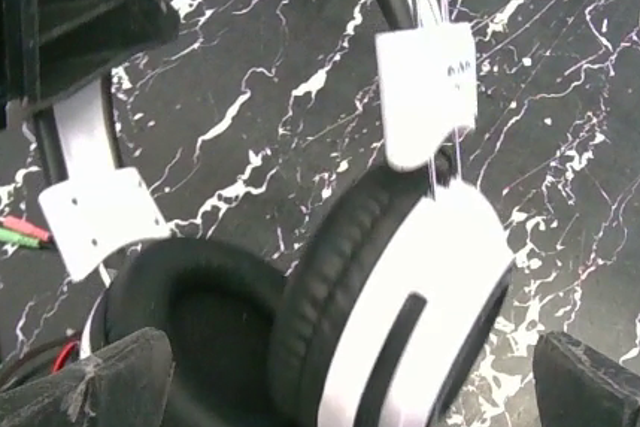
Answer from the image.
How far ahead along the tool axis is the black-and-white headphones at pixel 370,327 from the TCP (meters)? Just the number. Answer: 0.020
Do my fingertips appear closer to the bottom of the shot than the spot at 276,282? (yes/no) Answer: yes
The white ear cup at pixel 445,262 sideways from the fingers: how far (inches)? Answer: 1.0 right
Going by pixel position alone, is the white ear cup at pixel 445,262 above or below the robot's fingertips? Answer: above
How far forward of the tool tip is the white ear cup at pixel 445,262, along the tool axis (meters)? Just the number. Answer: 0.037
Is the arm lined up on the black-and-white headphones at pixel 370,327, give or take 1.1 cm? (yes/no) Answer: no
